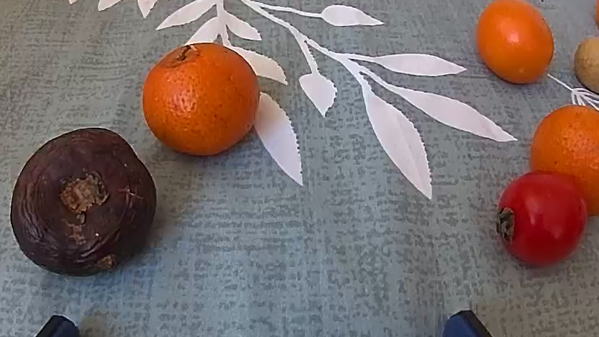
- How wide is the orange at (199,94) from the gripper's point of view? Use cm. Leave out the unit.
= 3.6
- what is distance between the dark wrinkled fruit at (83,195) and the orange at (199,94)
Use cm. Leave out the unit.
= 4.5
